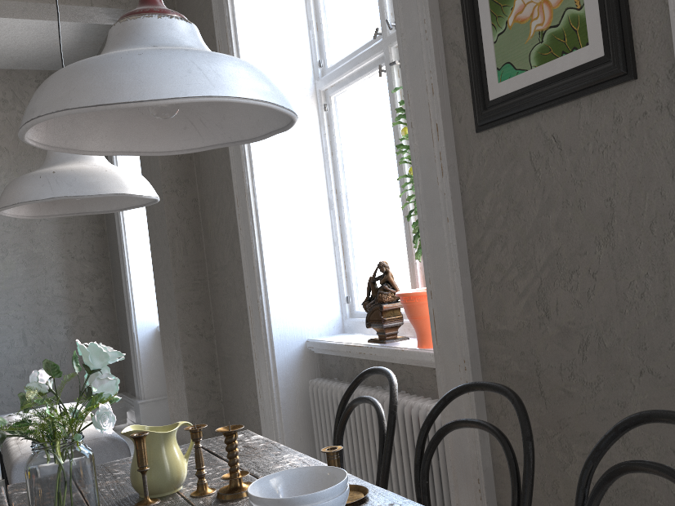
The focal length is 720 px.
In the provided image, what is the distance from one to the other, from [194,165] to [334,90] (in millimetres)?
1130

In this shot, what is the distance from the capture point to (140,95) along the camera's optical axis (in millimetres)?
872

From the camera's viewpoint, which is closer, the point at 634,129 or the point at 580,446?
the point at 634,129

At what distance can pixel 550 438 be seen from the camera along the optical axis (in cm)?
175

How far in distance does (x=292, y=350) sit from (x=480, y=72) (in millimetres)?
1903

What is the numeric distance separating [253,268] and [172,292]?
2.99ft

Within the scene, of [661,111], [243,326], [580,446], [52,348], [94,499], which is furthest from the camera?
[52,348]

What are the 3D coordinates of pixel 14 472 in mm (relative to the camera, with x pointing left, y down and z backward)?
(1599, 1094, -3704)

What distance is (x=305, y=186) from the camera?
11.4 feet

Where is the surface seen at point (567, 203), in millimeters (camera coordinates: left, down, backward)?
(-525, -113, -1622)

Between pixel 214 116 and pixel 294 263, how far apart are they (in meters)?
2.24

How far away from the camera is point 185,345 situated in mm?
4102

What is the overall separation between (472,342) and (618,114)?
759 millimetres

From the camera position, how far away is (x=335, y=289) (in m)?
3.52

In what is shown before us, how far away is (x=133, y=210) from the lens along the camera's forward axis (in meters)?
6.18

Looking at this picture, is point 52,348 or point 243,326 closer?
point 243,326

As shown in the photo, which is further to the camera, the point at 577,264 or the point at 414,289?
the point at 414,289

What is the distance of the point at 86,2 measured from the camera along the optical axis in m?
3.99

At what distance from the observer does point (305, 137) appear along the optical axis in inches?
138

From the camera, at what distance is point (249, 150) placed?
339 centimetres

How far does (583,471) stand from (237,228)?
100 inches

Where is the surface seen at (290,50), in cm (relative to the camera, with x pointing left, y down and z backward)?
(22, -97, -350)

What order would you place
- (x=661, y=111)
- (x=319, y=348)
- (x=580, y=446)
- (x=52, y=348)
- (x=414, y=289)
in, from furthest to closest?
1. (x=52, y=348)
2. (x=319, y=348)
3. (x=414, y=289)
4. (x=580, y=446)
5. (x=661, y=111)
